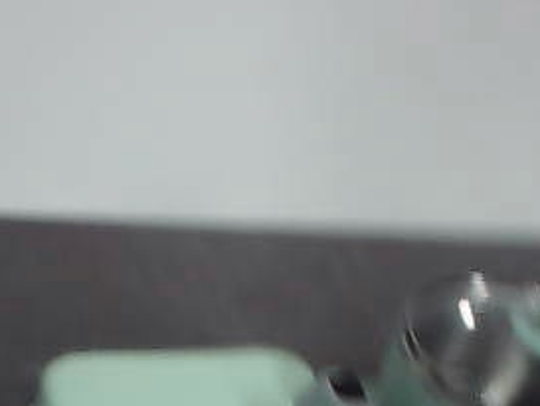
Seen from the camera, pixel <305, 107> lies at a depth of 865 mm.
As the crow flies, pixel <479, 175> to pixel <145, 260> is 403 mm.
The direct distance between pixel <177, 66> and pixel <8, 401> works out to 344 mm.
The picture puts pixel <8, 401> at a depth of 571 mm.
A straight line from pixel <305, 107> to pixel <374, 131> would be 85 mm long.
